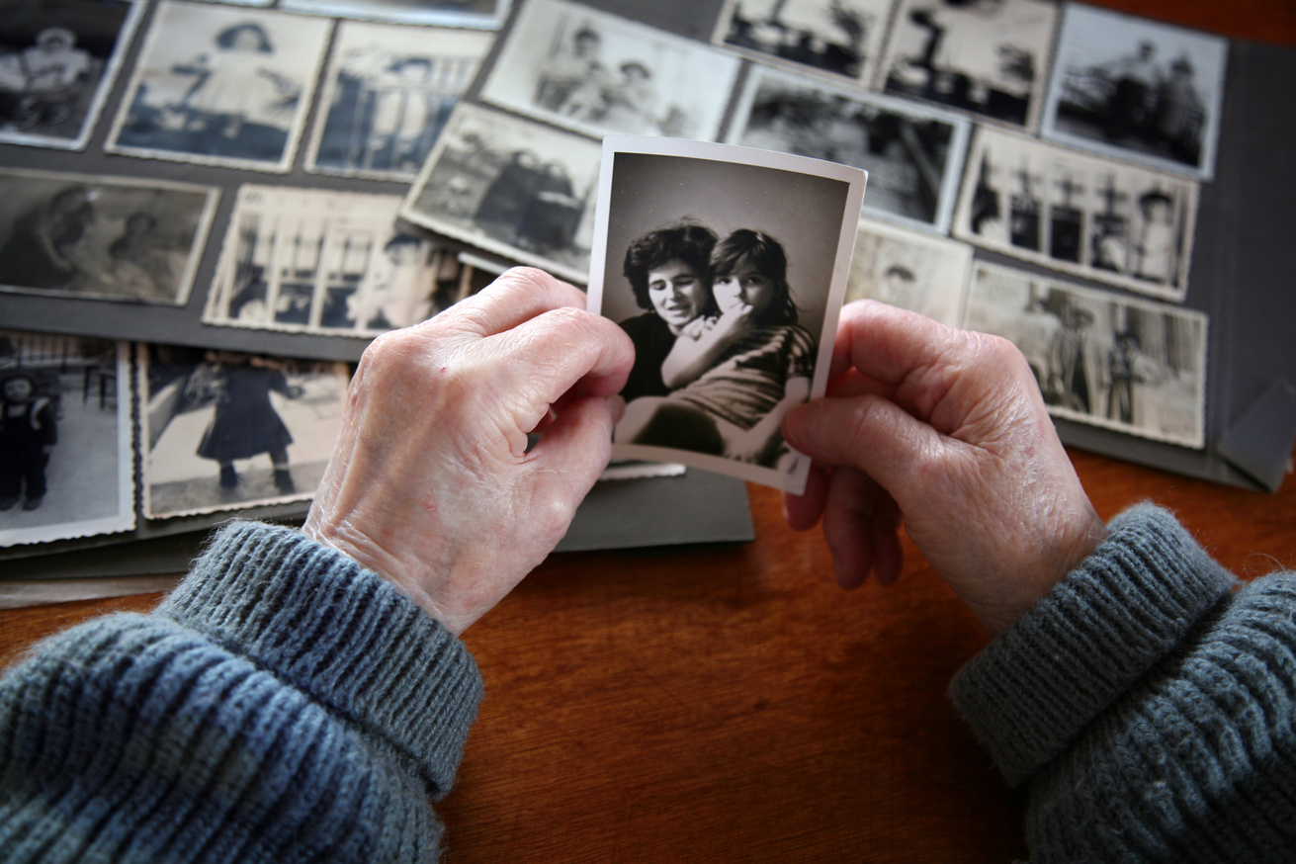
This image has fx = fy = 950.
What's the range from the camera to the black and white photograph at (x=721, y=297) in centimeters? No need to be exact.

Around 29 cm.

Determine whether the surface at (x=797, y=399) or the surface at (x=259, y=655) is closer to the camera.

The surface at (x=259, y=655).

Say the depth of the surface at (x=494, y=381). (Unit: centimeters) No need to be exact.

Around 25 cm.

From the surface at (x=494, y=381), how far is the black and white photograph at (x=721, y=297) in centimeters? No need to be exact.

Around 8 cm.

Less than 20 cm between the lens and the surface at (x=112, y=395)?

No.

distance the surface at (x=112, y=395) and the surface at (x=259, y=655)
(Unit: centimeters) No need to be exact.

Around 16 cm.

